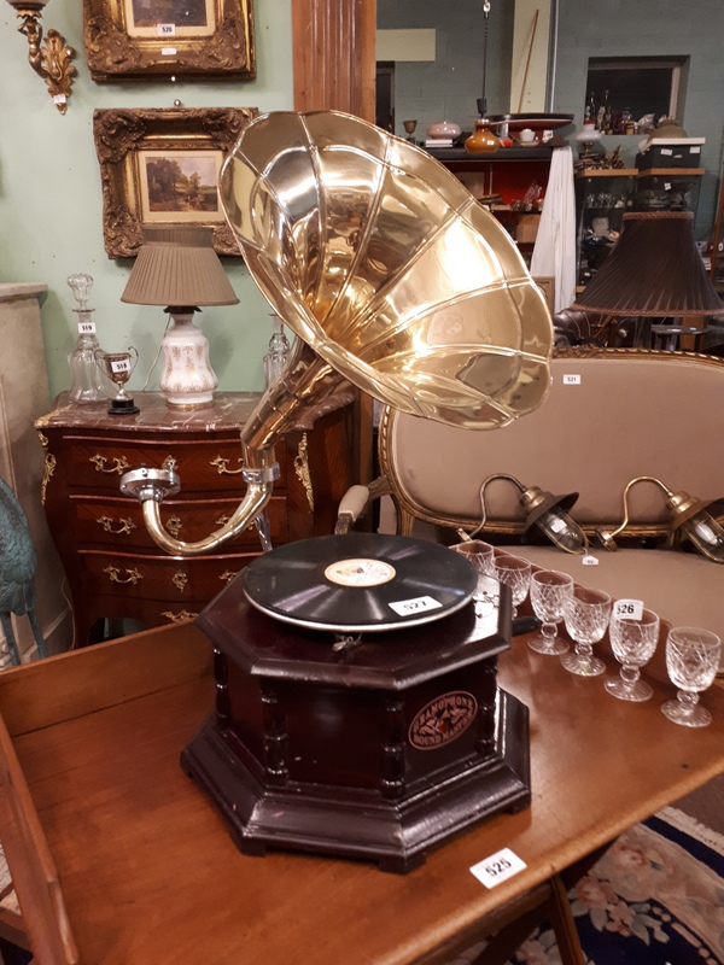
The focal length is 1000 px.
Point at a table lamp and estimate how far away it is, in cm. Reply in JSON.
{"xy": [184, 294], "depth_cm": 189.4}
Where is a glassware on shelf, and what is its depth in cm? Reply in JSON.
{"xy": [85, 349], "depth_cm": 213.2}
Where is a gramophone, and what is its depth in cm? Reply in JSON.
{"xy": [362, 606], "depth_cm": 104.2}
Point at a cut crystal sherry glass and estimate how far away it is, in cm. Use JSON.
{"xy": [632, 654], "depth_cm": 128.7}
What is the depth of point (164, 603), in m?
2.108
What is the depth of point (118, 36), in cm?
203.4
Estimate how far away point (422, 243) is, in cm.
126.0
